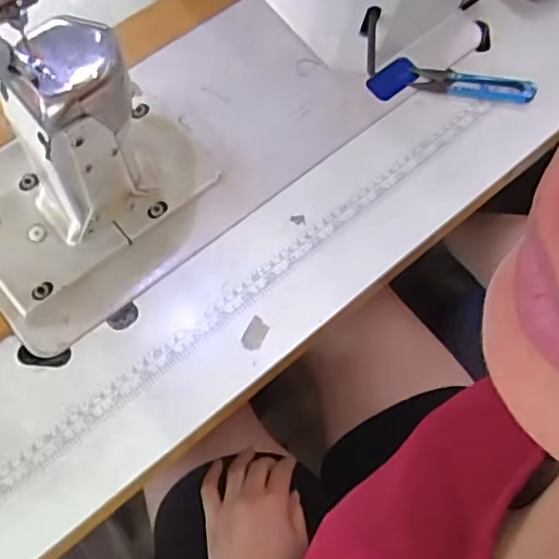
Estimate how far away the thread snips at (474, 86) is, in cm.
57.0
